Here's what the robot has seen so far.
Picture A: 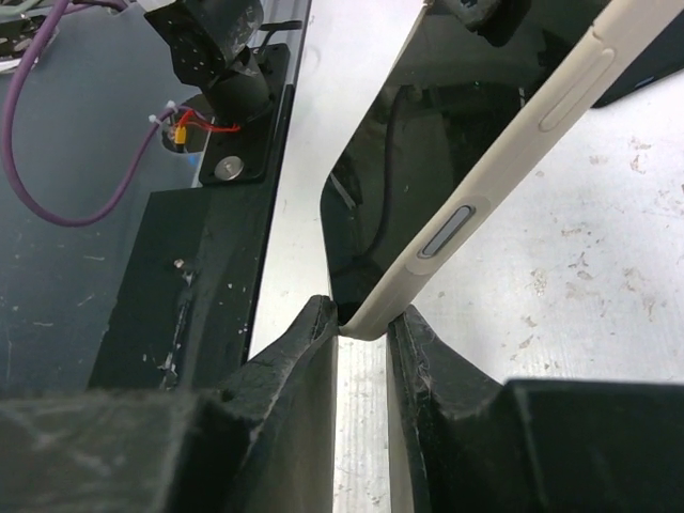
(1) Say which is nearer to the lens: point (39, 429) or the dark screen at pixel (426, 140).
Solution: point (39, 429)
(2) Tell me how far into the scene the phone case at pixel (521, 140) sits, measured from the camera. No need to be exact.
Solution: 92 millimetres
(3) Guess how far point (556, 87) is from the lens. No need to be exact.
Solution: 83 millimetres
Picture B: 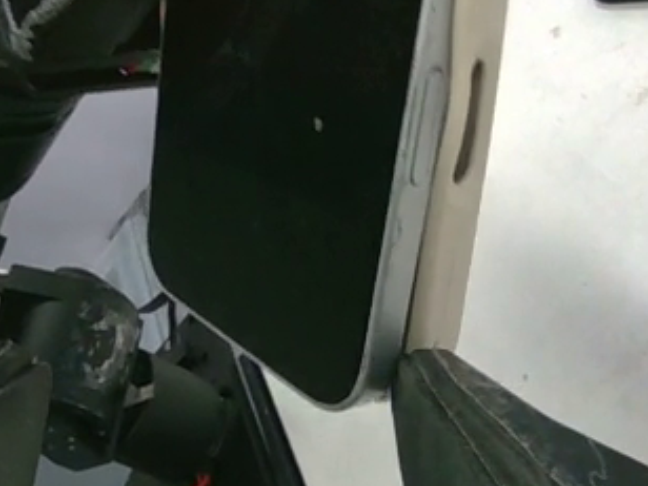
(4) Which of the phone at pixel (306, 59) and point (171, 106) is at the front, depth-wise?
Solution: the phone at pixel (306, 59)
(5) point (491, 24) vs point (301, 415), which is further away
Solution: point (301, 415)
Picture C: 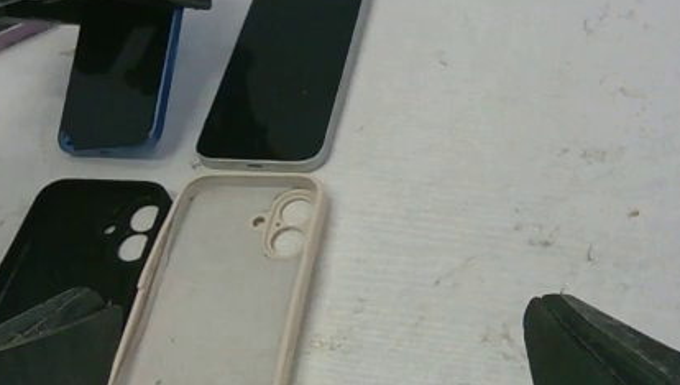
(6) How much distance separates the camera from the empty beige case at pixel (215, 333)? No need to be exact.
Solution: 309 millimetres
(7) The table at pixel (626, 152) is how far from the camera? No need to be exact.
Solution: 333 millimetres
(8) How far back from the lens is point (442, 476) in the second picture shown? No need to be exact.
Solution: 117 millimetres
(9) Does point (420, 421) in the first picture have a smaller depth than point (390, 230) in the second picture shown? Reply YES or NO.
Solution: YES
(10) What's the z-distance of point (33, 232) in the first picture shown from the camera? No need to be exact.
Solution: 507 millimetres
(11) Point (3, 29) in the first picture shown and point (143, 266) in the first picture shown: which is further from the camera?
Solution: point (3, 29) in the first picture shown
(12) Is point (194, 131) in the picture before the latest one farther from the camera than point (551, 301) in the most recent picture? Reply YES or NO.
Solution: YES
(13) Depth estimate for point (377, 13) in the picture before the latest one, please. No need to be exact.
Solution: 132 millimetres
